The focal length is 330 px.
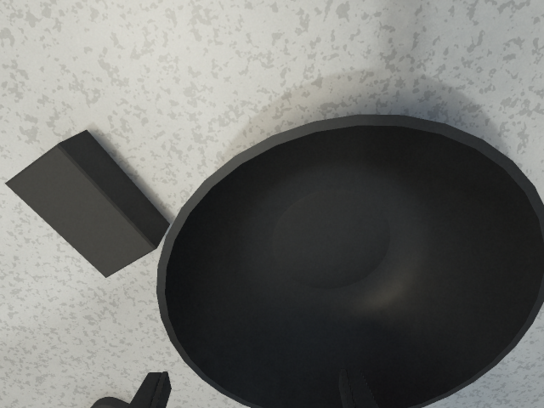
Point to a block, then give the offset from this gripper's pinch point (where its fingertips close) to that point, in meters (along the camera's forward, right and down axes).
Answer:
(91, 203), offset (0.001, -0.064, -0.068)

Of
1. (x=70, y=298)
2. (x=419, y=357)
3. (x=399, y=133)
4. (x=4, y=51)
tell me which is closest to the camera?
(x=399, y=133)

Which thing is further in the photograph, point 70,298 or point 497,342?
point 70,298

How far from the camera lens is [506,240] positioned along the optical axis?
0.12 m

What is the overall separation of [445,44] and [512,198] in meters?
0.06

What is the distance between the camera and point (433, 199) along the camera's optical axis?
0.449 feet

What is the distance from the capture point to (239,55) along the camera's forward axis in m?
0.13

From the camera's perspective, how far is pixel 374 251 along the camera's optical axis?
0.16 metres

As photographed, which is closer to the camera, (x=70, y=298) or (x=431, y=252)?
(x=431, y=252)

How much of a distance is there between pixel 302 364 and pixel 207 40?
0.15m

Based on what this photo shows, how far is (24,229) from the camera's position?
0.16 m

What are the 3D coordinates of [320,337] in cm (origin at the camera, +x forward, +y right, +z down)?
(17.0, 2.5, 6.8)

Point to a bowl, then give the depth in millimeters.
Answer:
[354,264], 164 millimeters

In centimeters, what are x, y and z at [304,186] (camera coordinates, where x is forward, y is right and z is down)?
(14.5, 1.4, -0.8)

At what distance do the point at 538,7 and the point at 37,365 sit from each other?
30.6 centimetres

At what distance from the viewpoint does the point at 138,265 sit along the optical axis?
0.556 feet

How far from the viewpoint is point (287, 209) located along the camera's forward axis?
151mm

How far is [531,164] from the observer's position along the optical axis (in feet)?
0.48

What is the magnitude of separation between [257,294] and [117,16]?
0.429ft
